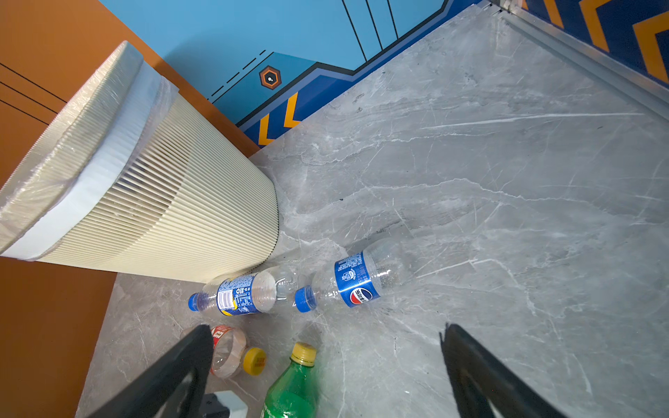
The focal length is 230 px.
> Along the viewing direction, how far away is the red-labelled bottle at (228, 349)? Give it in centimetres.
34.8 centimeters.
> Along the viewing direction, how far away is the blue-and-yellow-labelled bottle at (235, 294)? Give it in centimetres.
35.8 centimeters.
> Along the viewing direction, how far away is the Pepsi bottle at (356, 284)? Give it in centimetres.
27.6 centimeters.
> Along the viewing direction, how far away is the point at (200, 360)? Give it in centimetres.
8.6 centimeters.
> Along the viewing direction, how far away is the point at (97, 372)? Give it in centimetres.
55.8 centimeters.
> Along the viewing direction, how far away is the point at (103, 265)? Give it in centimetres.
31.0 centimeters.
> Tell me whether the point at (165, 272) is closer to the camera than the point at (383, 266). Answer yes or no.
No.
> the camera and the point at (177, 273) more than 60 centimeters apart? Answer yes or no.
No.
